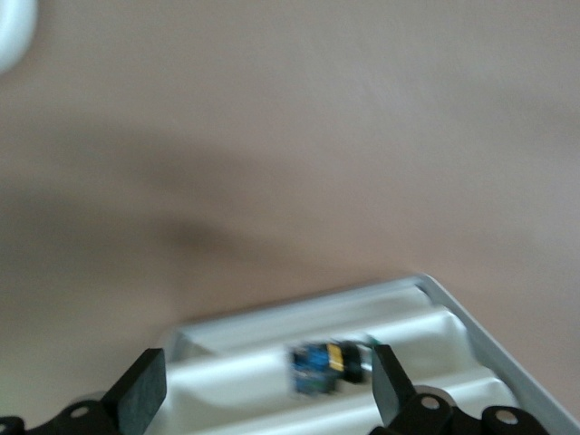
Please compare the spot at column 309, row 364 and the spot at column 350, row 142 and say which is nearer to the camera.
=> the spot at column 309, row 364
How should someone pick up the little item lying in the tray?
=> Gently, without squeezing hard
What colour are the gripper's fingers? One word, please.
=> Black
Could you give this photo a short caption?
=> A blurry wrist-camera view of a gripper above a pale ridged tray holding a small part.
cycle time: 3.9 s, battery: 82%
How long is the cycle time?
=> 3.9 s
